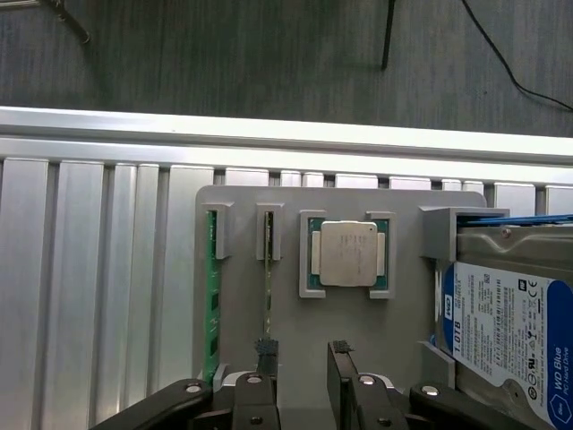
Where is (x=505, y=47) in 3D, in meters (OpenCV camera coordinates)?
(0.723, -0.564, 1.147)

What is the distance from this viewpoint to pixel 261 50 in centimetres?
110.2

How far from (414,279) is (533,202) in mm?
110

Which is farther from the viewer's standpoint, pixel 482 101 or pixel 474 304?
pixel 482 101

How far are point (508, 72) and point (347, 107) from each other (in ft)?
1.82

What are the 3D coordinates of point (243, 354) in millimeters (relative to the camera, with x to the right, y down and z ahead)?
(-29, 93, 242)

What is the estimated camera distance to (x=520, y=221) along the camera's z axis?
173 mm

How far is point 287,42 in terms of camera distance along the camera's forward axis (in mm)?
1108

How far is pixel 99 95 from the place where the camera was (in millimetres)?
1073

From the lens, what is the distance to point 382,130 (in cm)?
26.1

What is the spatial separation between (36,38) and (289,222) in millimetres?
1267

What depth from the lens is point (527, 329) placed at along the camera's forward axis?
0.15 m

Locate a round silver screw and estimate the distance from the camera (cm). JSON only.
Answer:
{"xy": [366, 381], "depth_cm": 10.4}

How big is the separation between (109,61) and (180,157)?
3.433 feet

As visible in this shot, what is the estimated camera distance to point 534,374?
0.15 meters

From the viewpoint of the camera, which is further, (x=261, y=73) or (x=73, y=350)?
(x=261, y=73)

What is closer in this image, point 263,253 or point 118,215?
point 263,253

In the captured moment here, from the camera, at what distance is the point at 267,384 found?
0.333ft
